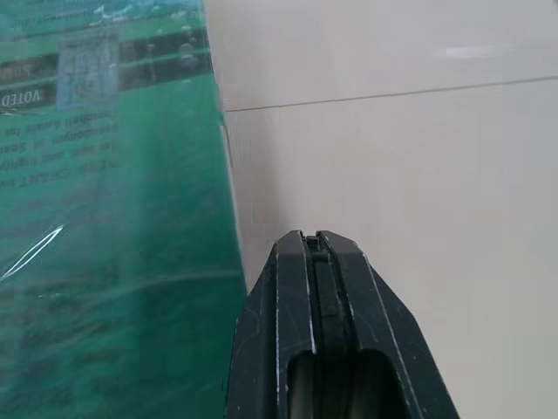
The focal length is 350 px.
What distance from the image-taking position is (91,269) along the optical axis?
0.321 ft

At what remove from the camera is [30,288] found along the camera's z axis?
0.095 meters

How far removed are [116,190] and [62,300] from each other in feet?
0.116

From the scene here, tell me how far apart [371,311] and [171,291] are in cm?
5.7

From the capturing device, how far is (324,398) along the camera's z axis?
62mm

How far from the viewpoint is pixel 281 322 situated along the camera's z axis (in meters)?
0.061

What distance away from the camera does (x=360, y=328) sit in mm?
60

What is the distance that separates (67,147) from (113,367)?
7.1 centimetres

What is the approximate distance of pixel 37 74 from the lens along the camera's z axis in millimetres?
123

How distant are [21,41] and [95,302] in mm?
110

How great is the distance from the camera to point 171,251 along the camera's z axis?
10.2 cm

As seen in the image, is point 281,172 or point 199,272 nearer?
point 199,272

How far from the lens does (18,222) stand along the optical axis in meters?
0.104

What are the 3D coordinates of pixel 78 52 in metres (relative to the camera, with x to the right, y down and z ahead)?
(-0.074, -0.059, 0.128)

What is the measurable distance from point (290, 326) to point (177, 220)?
0.208ft

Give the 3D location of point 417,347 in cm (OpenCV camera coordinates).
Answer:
(2.5, 2.4, 5.8)

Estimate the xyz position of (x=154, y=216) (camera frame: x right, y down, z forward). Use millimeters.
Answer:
(-38, 2, 108)

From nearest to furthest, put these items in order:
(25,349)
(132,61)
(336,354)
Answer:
(336,354) < (25,349) < (132,61)

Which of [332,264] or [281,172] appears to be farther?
[281,172]

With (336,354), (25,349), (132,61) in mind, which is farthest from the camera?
(132,61)

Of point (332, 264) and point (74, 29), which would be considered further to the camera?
point (74, 29)

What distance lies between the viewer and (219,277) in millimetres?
96

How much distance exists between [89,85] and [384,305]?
0.122 meters
